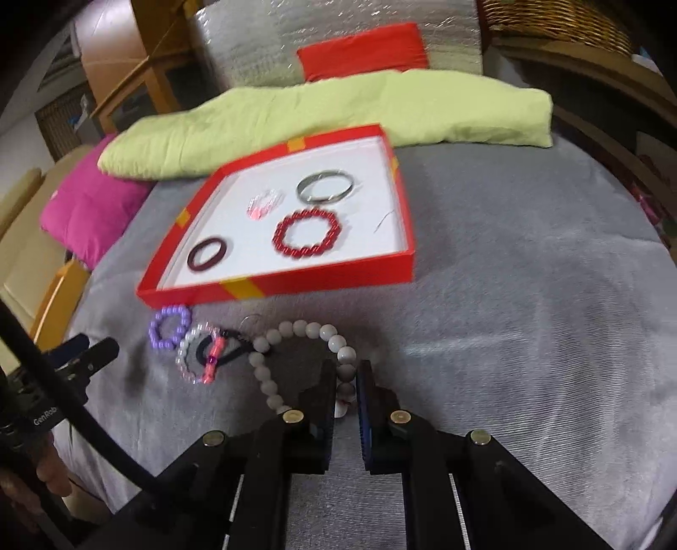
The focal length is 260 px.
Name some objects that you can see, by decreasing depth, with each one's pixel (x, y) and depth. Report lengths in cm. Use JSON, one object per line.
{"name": "light green blanket", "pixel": [412, 107], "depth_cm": 29.9}
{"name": "silver bangle", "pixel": [306, 182], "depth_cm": 27.8}
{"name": "dark brown bracelet", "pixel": [220, 254], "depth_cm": 23.4}
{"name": "red bead bracelet", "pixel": [329, 240], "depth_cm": 20.7}
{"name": "purple bead bracelet", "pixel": [157, 342], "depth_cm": 19.1}
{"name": "black hair tie", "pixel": [245, 346], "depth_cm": 17.4}

